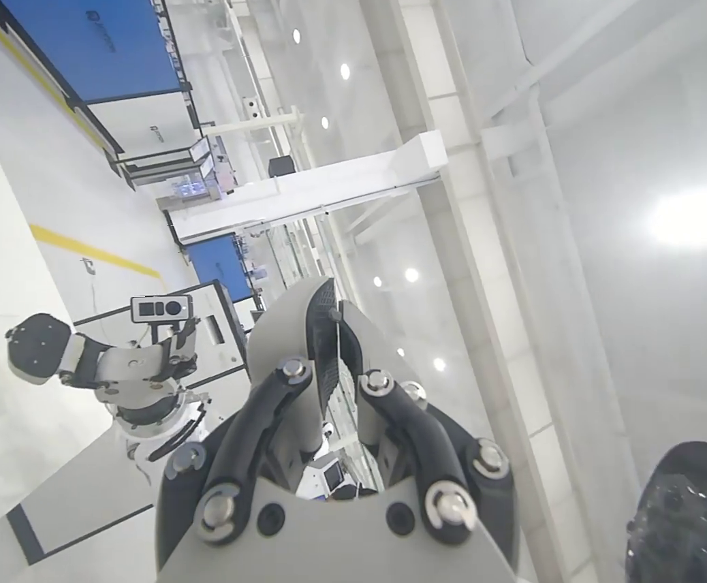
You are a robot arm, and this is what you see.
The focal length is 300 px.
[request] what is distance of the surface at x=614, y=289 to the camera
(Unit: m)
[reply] 2.47 metres.
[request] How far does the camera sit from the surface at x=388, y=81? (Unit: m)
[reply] 3.57 metres.
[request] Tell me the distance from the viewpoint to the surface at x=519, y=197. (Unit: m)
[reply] 3.01 metres.
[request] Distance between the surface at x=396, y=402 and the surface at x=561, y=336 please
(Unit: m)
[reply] 3.54 metres.
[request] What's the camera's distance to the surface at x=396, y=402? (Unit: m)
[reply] 0.08 metres.
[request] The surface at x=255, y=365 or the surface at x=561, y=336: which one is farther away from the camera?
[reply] The surface at x=561, y=336.
